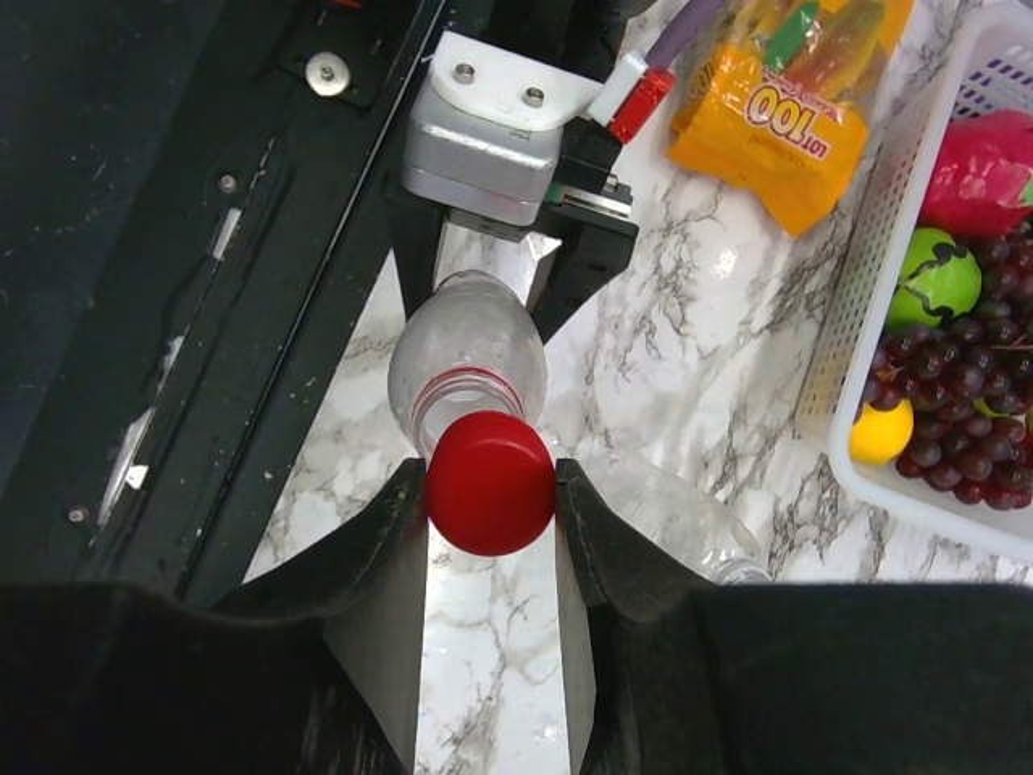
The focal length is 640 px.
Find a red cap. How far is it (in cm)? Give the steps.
Location: (493, 472)
Edges: (490, 412), (490, 556)
Size in the image = 556 - 412 = 144 px
True size ~ 3.2 cm
Depth = focal length * true size / size in the image = 640 * 3.2 / 144 = 14.2 cm
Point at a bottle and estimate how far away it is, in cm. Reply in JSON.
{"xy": [701, 532], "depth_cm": 32.2}
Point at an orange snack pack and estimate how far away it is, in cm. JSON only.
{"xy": [772, 120], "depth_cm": 42.9}
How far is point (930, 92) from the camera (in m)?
0.443
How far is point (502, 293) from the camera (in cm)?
25.4
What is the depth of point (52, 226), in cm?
40.6
